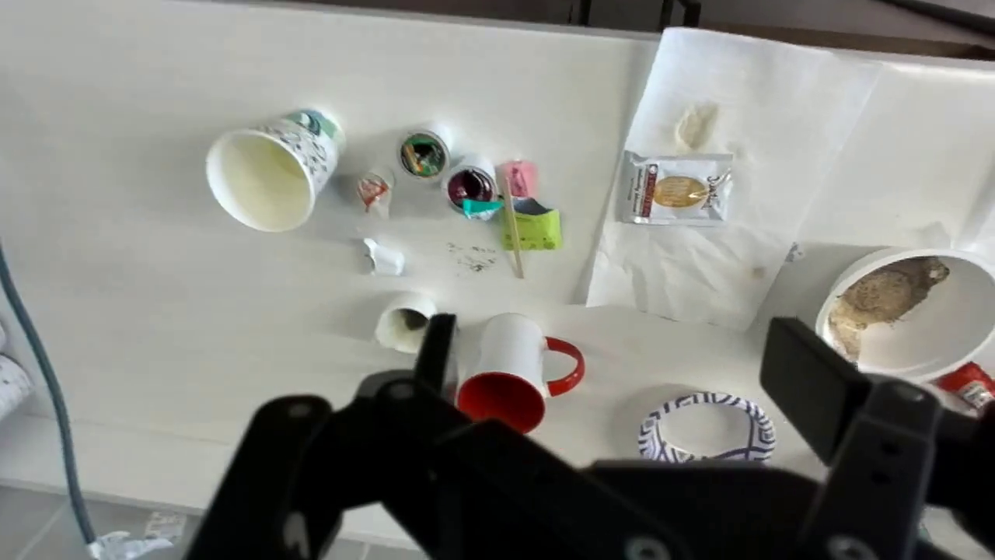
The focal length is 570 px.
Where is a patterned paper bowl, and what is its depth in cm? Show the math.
Location: (706, 400)
Edge pixels: (639, 427), (772, 426)
Apparent span = √((772 - 639)² + (427 - 426)²) = 133 px
Real span ≈ 14.9 cm
Distance = focal length · real span / apparent span = 570 · 14.9 / 133 = 63.9 cm
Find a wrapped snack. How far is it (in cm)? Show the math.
Location: (678, 189)
Edge pixels: (622, 187), (732, 190)
Apparent span = √((732 - 622)² + (190 - 187)²) = 110 px
Real span ≈ 9.9 cm
Distance = focal length · real span / apparent span = 570 · 9.9 / 110 = 51.3 cm
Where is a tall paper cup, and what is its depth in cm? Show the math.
Location: (272, 176)
Edge pixels: (213, 195), (340, 155)
Apparent span = √((340 - 213)² + (195 - 155)²) = 133 px
Real span ≈ 11.1 cm
Distance = focal length · real span / apparent span = 570 · 11.1 / 133 = 47.6 cm
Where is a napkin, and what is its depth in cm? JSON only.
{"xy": [762, 102], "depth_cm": 47.7}
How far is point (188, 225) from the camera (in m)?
0.628
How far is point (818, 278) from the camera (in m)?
0.560
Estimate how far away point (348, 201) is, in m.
0.583
